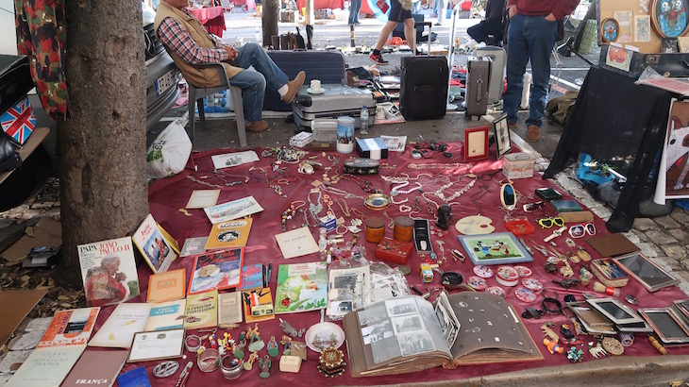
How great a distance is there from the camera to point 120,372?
2.23 meters

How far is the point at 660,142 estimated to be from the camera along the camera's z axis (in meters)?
3.24

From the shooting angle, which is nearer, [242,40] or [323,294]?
[323,294]

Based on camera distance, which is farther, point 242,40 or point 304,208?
point 242,40

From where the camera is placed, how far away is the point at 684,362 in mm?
2307

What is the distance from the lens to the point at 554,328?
251 centimetres

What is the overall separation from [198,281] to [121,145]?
3.03 ft

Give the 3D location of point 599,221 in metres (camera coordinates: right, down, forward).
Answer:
(1.97, 0.22, 3.57)

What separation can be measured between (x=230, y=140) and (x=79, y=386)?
133 inches

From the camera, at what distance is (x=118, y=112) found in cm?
261

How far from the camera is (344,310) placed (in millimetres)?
2602

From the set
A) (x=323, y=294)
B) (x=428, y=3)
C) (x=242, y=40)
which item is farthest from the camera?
(x=428, y=3)

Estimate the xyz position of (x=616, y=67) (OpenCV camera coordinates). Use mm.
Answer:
(2255, -1043, 3830)

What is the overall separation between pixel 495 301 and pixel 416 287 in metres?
0.49

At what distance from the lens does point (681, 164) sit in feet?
11.1

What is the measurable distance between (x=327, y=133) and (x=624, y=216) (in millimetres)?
2802

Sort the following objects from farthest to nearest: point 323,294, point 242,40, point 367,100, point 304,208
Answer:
1. point 242,40
2. point 367,100
3. point 304,208
4. point 323,294

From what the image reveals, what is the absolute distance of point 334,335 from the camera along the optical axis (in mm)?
2430

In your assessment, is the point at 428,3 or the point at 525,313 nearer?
the point at 525,313

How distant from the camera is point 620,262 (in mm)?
3006

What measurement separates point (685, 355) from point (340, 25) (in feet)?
43.7

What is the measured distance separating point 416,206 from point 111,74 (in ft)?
7.73

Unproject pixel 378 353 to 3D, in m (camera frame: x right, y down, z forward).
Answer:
(0.16, 0.76, 2.21)
